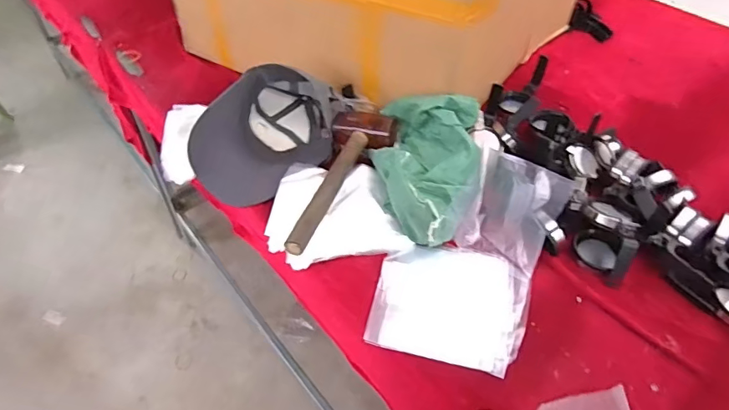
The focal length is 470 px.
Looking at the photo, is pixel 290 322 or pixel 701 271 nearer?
pixel 701 271

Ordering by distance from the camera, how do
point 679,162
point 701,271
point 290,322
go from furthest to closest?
point 290,322 > point 679,162 > point 701,271

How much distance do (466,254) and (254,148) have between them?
1.205 feet

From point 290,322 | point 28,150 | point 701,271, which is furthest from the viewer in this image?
point 28,150

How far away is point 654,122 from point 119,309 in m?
1.379

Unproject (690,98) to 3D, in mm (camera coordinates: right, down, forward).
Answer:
(643, -211, 929)

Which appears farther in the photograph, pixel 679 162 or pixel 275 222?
pixel 679 162

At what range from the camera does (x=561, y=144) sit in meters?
0.731

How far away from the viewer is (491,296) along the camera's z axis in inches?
24.26

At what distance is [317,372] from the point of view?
4.035 feet

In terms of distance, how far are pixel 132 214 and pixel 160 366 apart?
65.2 cm

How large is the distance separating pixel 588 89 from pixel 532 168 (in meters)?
0.394

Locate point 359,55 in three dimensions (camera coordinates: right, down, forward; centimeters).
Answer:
(-0.9, -24.5, 76.8)

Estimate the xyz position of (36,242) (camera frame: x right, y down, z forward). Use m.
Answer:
(-1.157, 0.133, 1.644)

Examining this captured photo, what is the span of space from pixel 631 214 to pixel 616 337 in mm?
193

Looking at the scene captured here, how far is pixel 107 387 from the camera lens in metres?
1.226

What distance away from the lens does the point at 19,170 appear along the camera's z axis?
1.827 metres

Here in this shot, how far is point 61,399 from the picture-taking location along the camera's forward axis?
3.974ft

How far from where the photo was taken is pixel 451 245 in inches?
26.01

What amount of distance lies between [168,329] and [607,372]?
1.129 metres

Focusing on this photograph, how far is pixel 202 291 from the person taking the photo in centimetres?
145.0

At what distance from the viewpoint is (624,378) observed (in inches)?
21.54

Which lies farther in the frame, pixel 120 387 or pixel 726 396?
pixel 120 387
